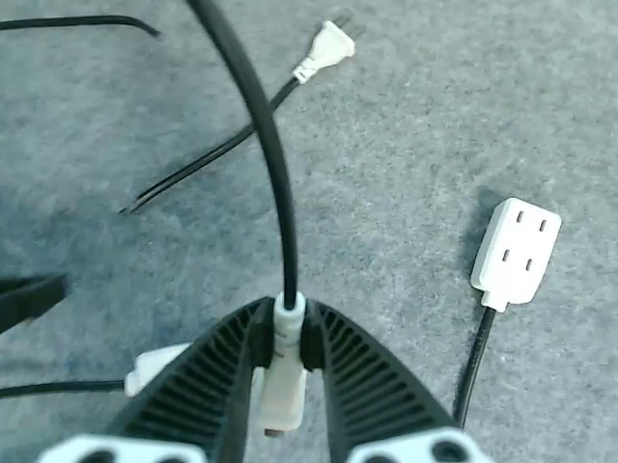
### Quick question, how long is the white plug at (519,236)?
2.2 in.

